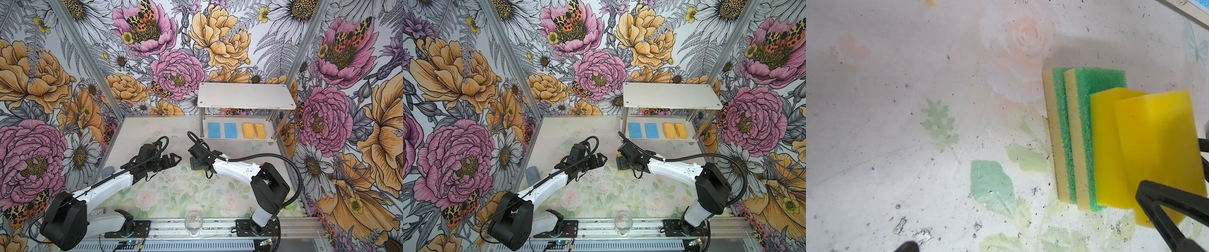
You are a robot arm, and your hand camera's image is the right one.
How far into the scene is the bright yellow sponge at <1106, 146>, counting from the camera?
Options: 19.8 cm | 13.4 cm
19.8 cm
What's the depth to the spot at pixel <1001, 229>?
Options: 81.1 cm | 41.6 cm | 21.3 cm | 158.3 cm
21.3 cm
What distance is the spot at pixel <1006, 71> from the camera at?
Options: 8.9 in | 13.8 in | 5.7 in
8.9 in
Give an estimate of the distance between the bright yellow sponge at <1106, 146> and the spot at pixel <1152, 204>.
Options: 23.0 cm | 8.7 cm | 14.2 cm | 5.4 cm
5.4 cm
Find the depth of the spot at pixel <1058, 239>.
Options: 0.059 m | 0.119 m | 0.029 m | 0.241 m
0.241 m
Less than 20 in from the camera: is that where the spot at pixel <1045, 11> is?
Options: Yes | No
Yes
